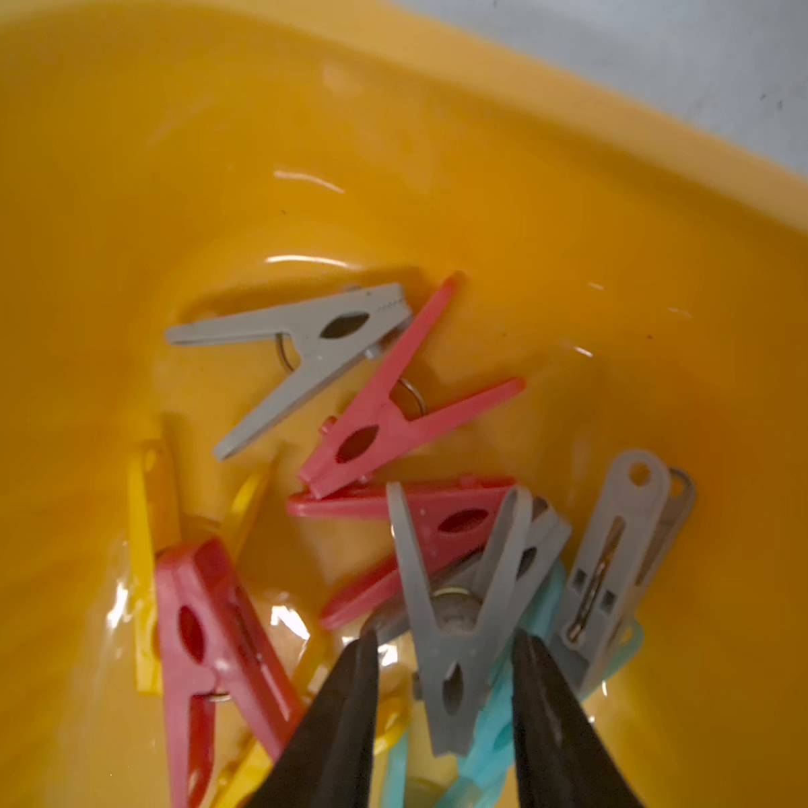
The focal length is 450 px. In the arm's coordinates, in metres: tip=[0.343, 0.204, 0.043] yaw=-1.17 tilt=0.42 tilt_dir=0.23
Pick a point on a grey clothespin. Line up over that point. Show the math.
Grey clothespin: at (468, 594)
Where the gripper would land: (450, 662)
Offset right in the image ≈ 0.005 m
Offset up in the image ≈ 0.011 m
Image right, in the arm's axes = (cos(yaw), sin(yaw)) = (cos(-1.17), sin(-1.17)) = (0.390, -0.921)
Image up, in the arm's axes = (-sin(yaw), cos(yaw)) = (0.921, 0.390)
Move = offset right × image right + offset up × image up = 0.005 × (0.390, -0.921) + 0.011 × (0.921, 0.390) = (0.012, 0.000) m
New position = tip + move = (0.343, 0.204) + (0.012, 0.000) = (0.355, 0.204) m
Length of the move = √(0.012² + 0.000²) = 0.012 m
Lined up already (within 0.02 m)? 0.012 < 0.02, so yes
